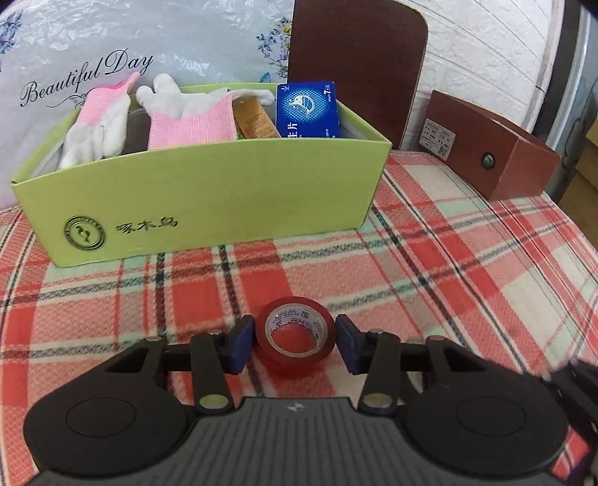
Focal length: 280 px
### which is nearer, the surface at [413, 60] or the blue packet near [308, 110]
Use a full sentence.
Measured from the camera, the closer of the surface at [413, 60] and the blue packet near [308, 110] is the blue packet near [308, 110].

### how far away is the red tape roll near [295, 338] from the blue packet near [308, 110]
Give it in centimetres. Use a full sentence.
The red tape roll near [295, 338] lies at a distance from the blue packet near [308, 110] of about 19.4 centimetres.

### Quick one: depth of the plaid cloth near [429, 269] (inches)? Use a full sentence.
The distance from the camera to the plaid cloth near [429, 269] is 9.1 inches.

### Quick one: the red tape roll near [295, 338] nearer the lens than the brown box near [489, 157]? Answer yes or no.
yes

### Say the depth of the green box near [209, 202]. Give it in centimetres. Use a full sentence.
The green box near [209, 202] has a depth from the camera of 18.1 centimetres.

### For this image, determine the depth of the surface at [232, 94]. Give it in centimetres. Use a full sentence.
Measured from the camera, the surface at [232, 94] is 17.5 centimetres away.

